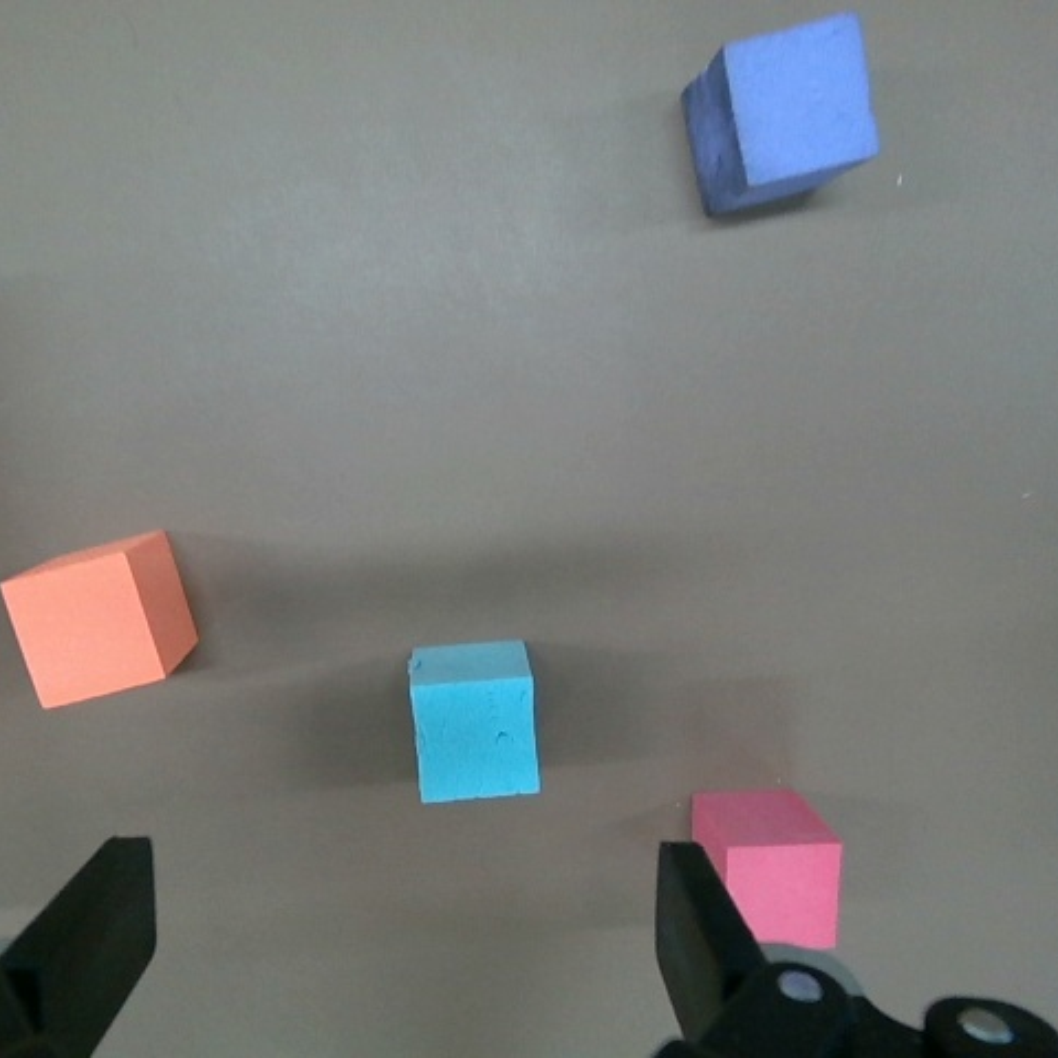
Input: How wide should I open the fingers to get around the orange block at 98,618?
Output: 79 mm
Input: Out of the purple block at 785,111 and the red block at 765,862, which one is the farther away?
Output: The red block
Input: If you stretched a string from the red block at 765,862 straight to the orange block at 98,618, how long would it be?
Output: 342 mm
